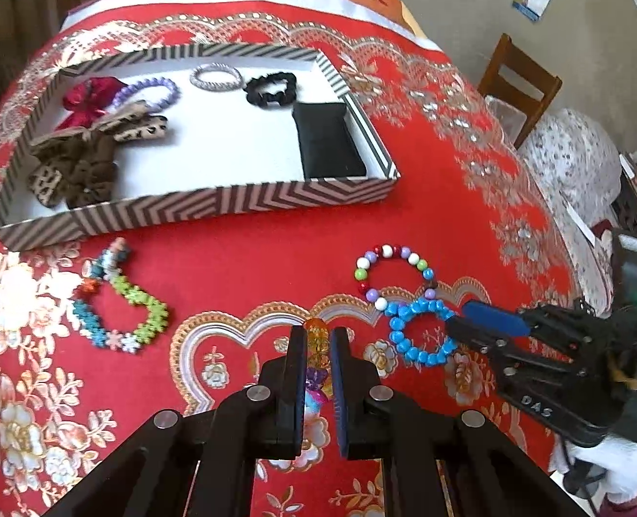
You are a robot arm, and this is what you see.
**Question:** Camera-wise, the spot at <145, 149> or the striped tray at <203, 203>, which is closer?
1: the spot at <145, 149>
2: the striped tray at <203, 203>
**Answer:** 2

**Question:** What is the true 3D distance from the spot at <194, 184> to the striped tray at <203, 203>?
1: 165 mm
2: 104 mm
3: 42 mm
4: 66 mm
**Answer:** 3

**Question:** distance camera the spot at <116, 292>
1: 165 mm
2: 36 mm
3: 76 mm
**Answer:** 1

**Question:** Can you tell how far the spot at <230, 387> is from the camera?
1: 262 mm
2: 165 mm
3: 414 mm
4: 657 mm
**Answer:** 2

